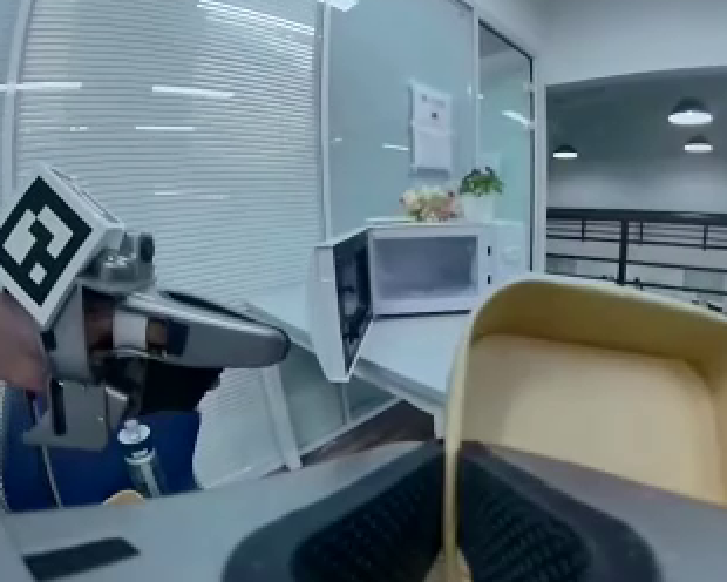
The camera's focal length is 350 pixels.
The camera sees the point at x=158, y=322 at a depth of 20.6 cm.
From the lens, the point at x=170, y=247 is about 115.4 cm away.
The distance between the camera and the point at x=552, y=538 comes out to 5.9 cm.
The distance from the camera to the point at x=334, y=172 is 147.8 cm.
The point at x=718, y=493 lies at roughly 10.5 cm from the camera.
Along the camera's viewing axis, the point at x=678, y=411 is 12.5 cm out.
Along the camera's viewing axis, the point at x=444, y=123 is 181.7 cm out.
